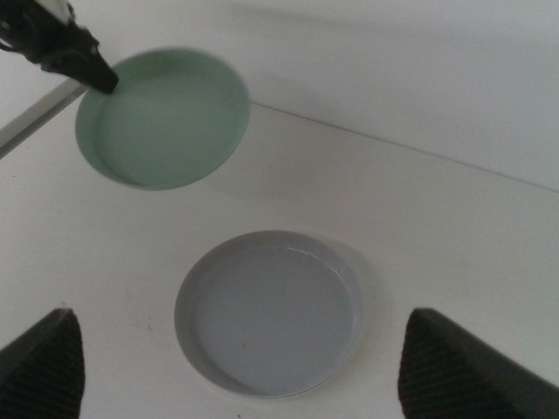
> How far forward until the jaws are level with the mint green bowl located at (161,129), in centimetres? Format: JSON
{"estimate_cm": 43.3}
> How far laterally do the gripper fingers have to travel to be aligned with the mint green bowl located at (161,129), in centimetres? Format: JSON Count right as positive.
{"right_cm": -6.1}
